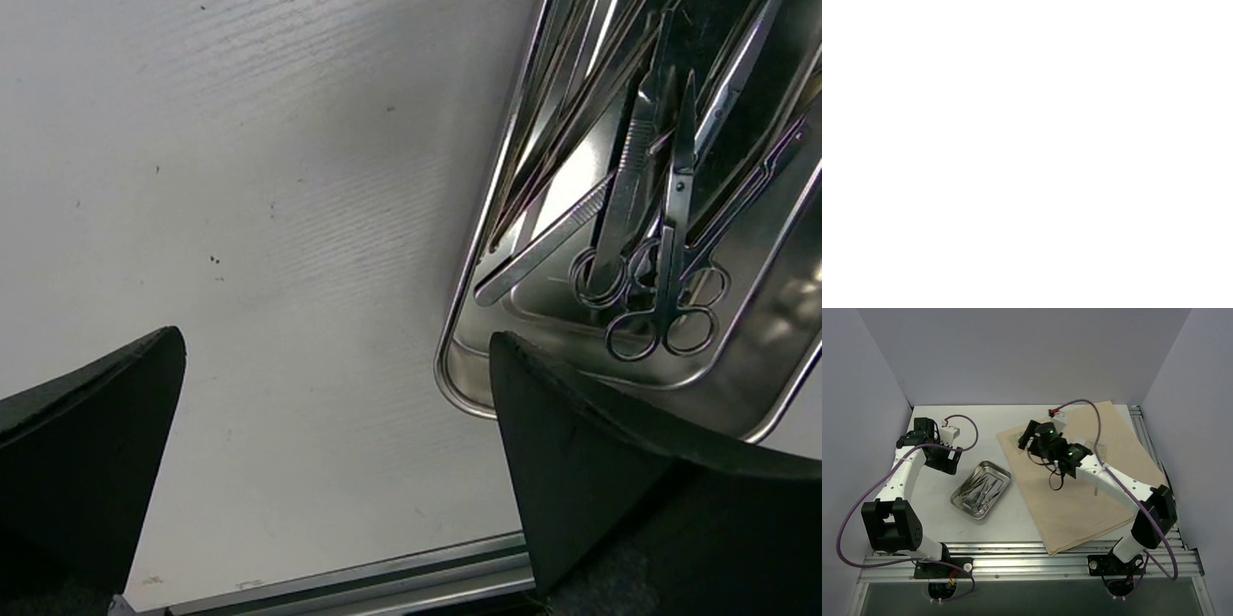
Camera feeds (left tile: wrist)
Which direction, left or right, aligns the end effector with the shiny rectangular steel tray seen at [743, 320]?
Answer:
right
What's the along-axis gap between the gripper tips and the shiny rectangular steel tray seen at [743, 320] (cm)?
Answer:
7.8 cm
